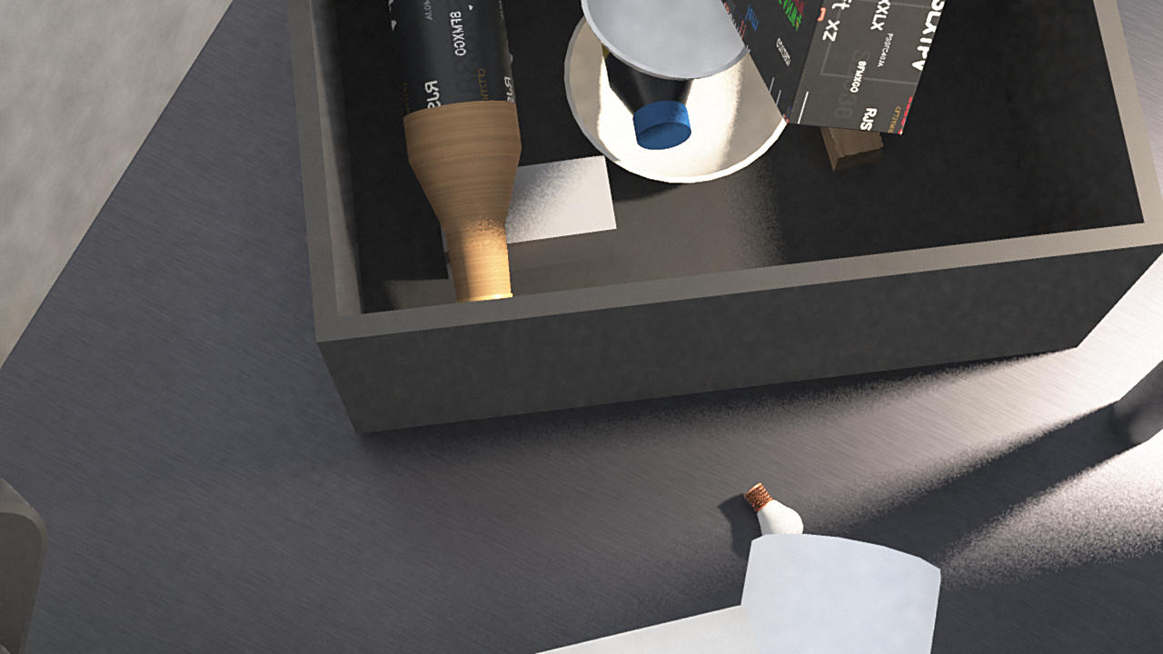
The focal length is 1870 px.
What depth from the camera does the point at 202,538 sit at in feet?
3.269

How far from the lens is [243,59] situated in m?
1.081

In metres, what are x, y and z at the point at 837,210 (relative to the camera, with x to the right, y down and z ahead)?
(0.144, -0.066, 1.053)

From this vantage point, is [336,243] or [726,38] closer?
[336,243]

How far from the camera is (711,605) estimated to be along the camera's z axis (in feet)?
3.242

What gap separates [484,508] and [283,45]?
29.9 cm

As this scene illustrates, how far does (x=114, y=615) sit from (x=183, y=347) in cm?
15.0

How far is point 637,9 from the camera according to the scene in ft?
3.231

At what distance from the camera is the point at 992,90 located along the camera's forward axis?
1076 millimetres

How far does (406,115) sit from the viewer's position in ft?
3.193

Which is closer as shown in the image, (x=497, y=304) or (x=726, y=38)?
(x=497, y=304)

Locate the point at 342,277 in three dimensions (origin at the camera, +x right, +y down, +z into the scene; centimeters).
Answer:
(-11.6, -2.4, 91.1)

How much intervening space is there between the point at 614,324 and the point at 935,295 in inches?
6.21

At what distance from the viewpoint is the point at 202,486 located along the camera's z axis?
1.005 meters

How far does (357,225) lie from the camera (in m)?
1.047

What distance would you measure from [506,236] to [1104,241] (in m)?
0.312
